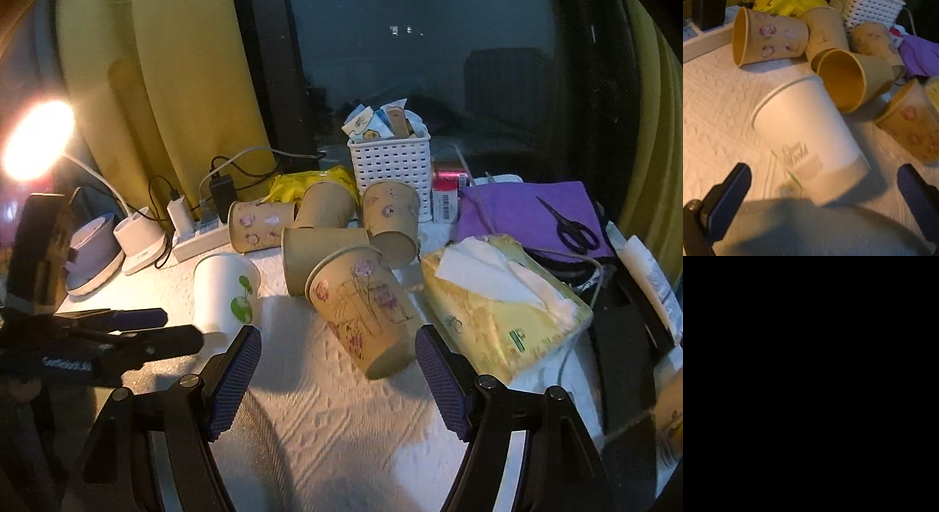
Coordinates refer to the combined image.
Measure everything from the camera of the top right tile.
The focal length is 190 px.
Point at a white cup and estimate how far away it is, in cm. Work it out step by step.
Position in the image: (808, 131)
Edges: (777, 88), (841, 196)
Span in pixels = √((841 − 777)² + (196 − 88)²) = 126 px
True span ≈ 8.4 cm
Depth = focal length × true span ÷ span in pixels = 190 × 8.4 ÷ 126 = 12.7 cm
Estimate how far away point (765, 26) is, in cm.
17.6
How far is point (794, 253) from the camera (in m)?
0.115
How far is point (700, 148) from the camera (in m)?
0.140
